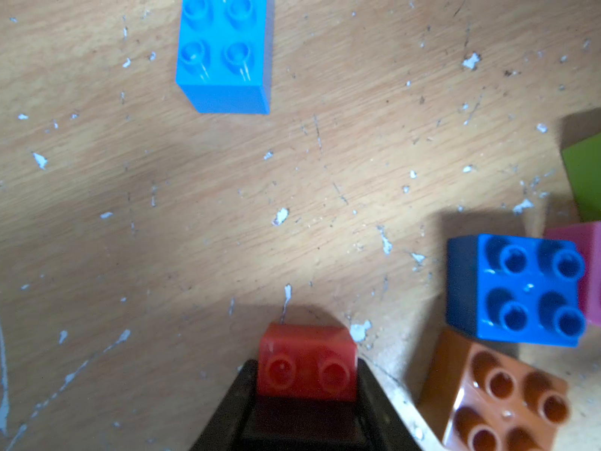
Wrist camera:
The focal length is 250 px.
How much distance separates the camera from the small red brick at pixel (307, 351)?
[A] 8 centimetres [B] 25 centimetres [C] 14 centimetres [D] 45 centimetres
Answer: A
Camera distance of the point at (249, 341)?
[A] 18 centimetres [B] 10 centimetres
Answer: B
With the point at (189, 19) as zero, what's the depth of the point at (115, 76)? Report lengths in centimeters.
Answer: 2 centimetres.
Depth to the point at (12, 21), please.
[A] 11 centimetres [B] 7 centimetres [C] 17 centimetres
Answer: A
